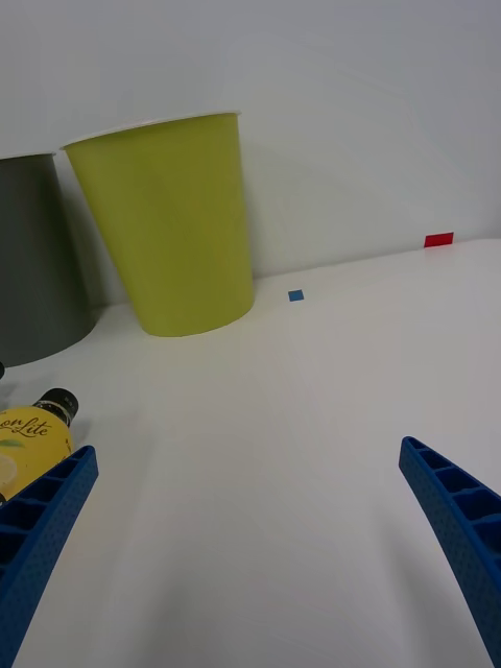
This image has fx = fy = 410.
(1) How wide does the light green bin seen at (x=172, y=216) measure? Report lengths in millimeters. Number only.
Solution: 166
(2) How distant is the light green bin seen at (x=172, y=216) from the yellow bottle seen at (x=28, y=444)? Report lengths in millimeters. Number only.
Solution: 269
